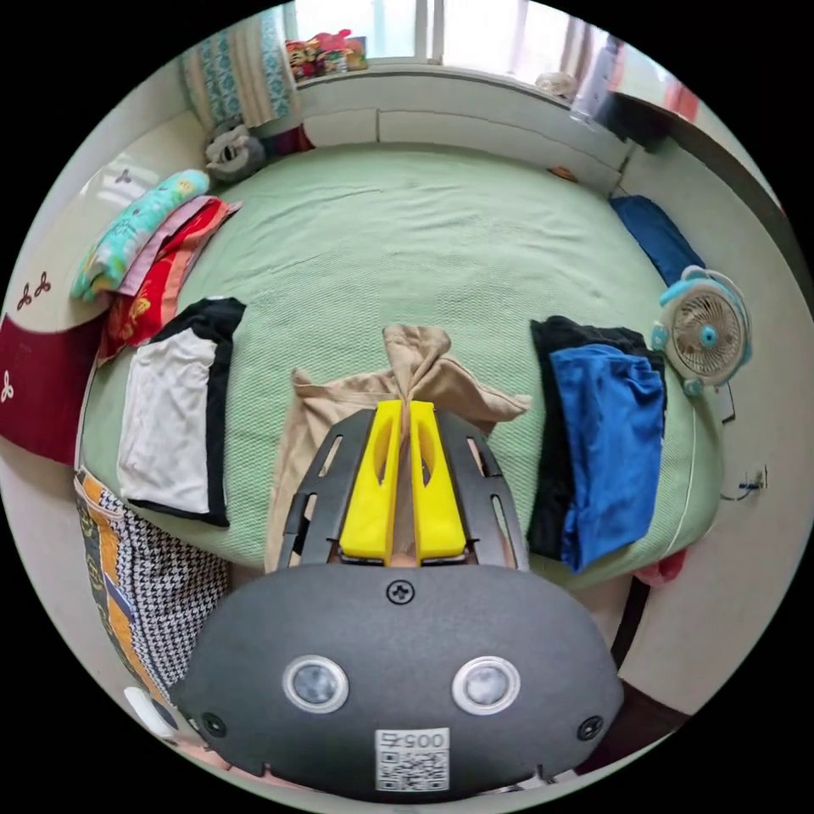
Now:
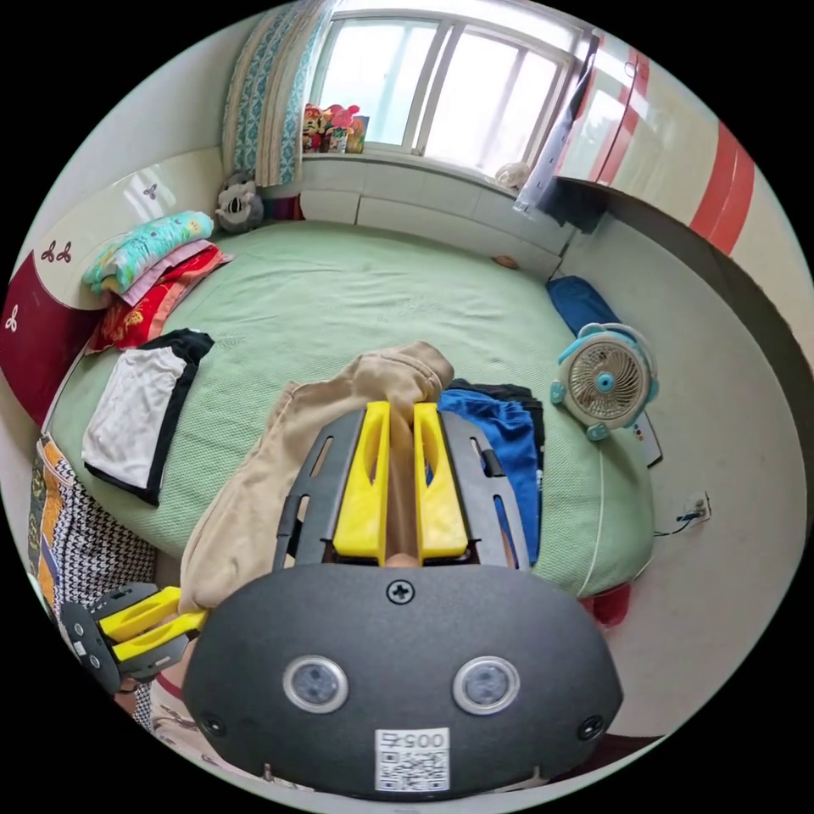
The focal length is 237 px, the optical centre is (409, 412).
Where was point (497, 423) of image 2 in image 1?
[631, 385]
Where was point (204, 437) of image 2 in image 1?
[266, 433]
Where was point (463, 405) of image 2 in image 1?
[605, 365]
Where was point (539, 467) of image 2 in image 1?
[662, 435]
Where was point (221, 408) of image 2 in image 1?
[276, 391]
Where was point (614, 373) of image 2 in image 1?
[716, 327]
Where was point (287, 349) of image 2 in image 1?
[345, 296]
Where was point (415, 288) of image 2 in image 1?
[481, 204]
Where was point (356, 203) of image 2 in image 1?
[374, 119]
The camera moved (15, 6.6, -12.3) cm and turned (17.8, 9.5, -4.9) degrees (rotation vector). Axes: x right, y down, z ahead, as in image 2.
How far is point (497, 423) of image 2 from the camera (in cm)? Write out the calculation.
Same point in image 1: (631, 385)
Lens distortion: too large to triangulate
Depth by eye ≈ 49.4 cm
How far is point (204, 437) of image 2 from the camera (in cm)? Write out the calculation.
Same point in image 1: (266, 433)
Lens distortion: too large to triangulate
Depth by eye ≈ 43.7 cm
